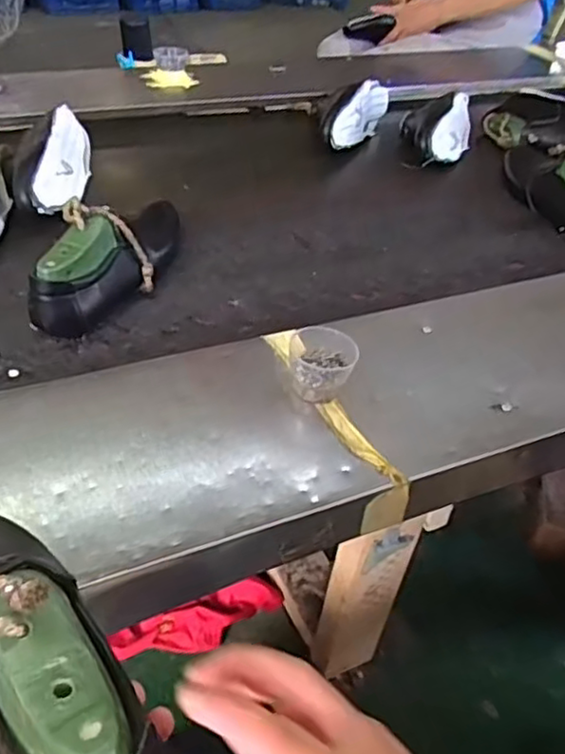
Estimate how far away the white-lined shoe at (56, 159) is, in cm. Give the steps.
Opposite edges: (51, 109), (51, 215)
Real span parallel to the image plane: about 15.0 cm
Apparent span = 215 - 109 = 106 px
Focal length: about 670 px
Distance from the camera = focal length * real span / apparent span = 670 * 15.0 / 106 = 94.8 cm
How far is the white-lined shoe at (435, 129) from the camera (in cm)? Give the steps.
Opposite edges: (450, 92), (449, 165)
Real span parallel to the image plane: about 13.0 cm
Apparent span = sqrt((450 - 449)^2 + (165 - 92)^2) = 73 px
Distance from the camera = focal length * real span / apparent span = 670 * 13.0 / 73 = 119.3 cm
